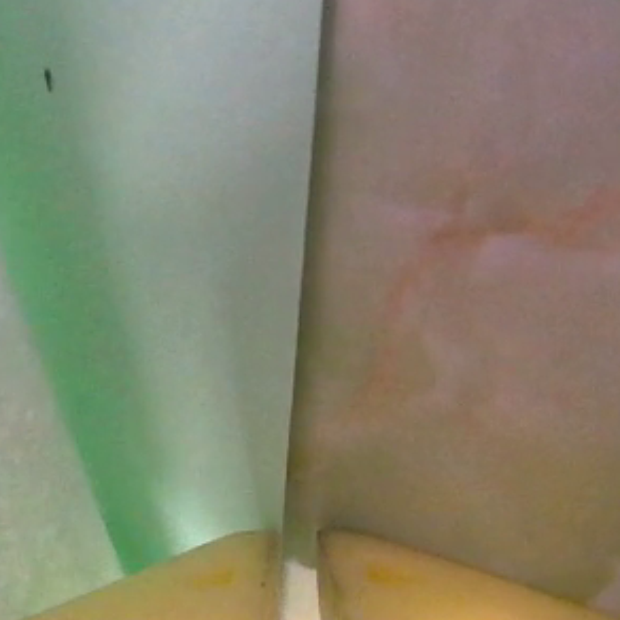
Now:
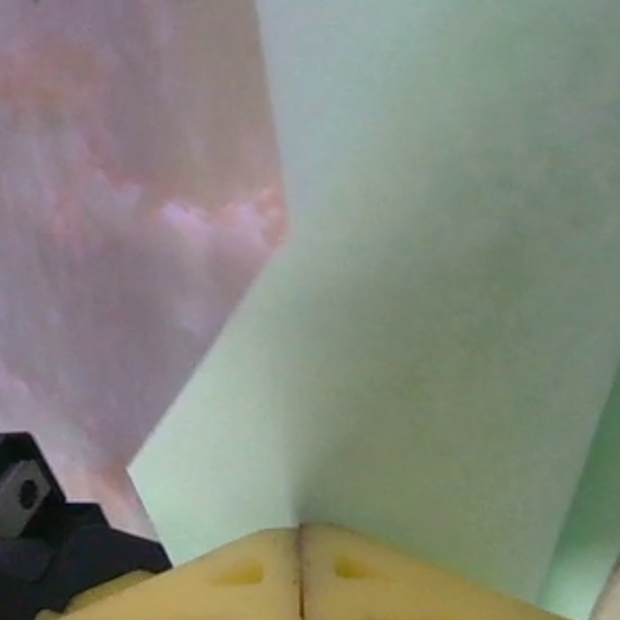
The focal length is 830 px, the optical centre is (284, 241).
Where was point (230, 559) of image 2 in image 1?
on the gripper
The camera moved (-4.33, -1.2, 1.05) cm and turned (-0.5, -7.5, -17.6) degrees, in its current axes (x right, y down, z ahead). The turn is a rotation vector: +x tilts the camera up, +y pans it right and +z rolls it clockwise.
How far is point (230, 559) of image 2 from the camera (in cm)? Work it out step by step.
In image 1: it moves with the camera, so can't triangulate
Estimated depth ~ 8.2 cm
